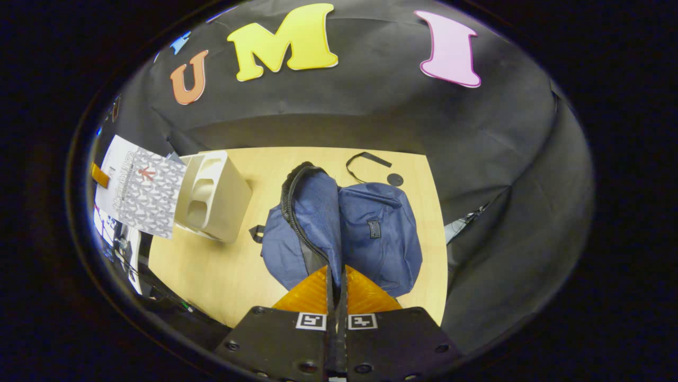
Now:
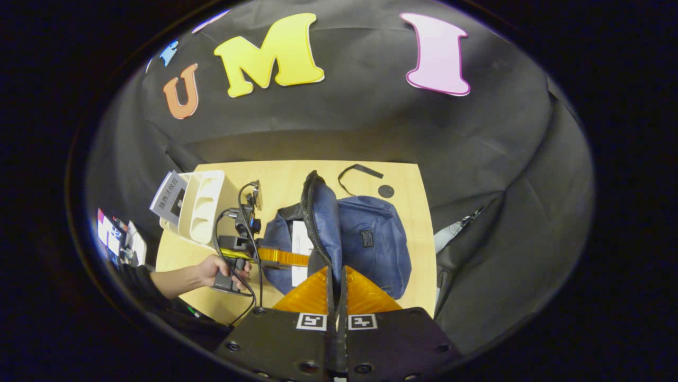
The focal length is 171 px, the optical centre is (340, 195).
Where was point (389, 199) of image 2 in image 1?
[399, 187]
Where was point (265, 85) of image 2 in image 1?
[276, 69]
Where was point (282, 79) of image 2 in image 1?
[294, 64]
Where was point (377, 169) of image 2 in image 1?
[386, 158]
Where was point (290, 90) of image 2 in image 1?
[301, 74]
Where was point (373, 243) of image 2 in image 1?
[381, 234]
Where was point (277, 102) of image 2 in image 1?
[288, 86]
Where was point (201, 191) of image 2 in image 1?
[200, 172]
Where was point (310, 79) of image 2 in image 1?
[323, 64]
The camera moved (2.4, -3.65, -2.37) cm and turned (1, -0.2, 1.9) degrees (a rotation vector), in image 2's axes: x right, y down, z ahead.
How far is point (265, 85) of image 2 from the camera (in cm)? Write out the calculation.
In image 1: (276, 69)
Lens distortion: too large to triangulate
Estimated depth ≈ 38.5 cm
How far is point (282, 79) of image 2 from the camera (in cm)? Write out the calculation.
In image 1: (294, 64)
Lens distortion: too large to triangulate
Estimated depth ≈ 37.0 cm
